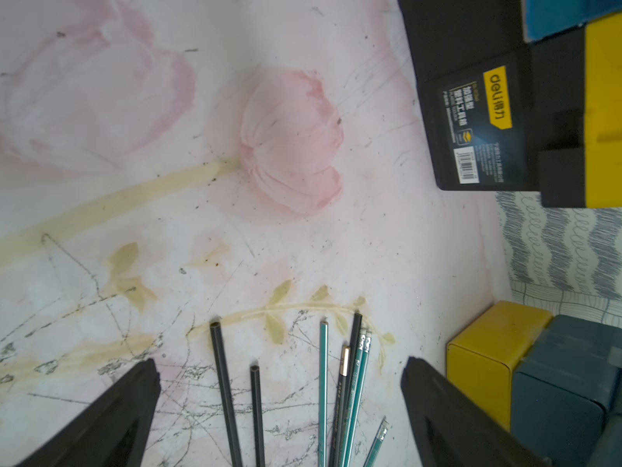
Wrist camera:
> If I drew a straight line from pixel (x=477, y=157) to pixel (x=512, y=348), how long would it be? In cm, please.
25.3 centimetres
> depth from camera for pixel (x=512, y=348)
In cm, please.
39.1 centimetres
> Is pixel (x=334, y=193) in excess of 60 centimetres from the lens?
no
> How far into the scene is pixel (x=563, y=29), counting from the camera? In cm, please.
21.2 centimetres
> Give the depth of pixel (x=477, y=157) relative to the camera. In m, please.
0.309 metres
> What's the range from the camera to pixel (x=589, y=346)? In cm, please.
39.1 centimetres
